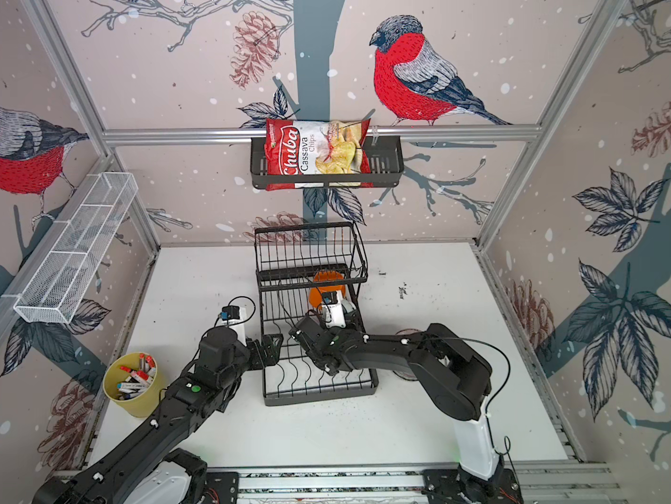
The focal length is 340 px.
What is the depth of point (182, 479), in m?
0.617
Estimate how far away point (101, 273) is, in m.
0.969
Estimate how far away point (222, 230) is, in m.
1.232
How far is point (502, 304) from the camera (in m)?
1.100
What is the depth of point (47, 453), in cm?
75.6
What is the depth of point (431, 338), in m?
0.571
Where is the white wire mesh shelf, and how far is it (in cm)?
(102, 204), 90.2 cm
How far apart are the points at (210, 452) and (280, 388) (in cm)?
21.7
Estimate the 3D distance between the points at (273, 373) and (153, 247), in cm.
67.7
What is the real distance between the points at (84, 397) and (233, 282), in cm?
51.2
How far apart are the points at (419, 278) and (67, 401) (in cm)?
104.8
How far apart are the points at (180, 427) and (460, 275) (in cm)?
98.1
